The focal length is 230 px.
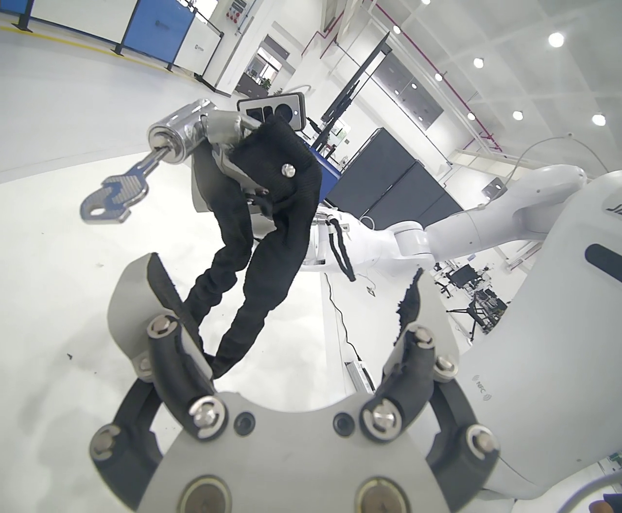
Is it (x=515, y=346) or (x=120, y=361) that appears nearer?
(x=120, y=361)

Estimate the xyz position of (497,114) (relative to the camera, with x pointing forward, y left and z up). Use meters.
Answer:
(4.810, -4.447, 3.238)

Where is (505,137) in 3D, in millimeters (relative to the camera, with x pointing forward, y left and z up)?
(5171, -4954, 2922)

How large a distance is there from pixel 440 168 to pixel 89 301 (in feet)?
25.163

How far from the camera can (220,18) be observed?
403.2 cm

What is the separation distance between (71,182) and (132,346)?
1.527ft

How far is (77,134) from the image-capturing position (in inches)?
55.47

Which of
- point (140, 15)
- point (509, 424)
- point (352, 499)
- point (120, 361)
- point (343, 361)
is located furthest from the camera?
point (140, 15)

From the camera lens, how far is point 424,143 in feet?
19.506

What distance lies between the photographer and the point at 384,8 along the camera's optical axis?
4693 mm

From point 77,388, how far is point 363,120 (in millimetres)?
6716

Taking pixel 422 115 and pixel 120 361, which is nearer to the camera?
pixel 120 361

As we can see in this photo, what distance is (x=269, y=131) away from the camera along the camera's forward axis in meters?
0.112

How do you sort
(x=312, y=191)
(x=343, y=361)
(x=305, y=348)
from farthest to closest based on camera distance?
(x=343, y=361)
(x=305, y=348)
(x=312, y=191)

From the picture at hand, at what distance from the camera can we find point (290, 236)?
13.2cm

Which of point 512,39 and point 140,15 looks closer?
point 140,15

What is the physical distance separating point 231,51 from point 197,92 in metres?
1.039

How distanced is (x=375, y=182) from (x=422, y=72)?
3.913m

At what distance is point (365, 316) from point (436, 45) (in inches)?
235.80

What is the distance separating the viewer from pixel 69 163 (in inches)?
47.42

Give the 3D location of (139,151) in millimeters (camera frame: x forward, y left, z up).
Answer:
(1745, 1226, 845)

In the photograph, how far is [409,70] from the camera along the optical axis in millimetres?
5236

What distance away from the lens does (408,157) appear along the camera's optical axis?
11.229 ft
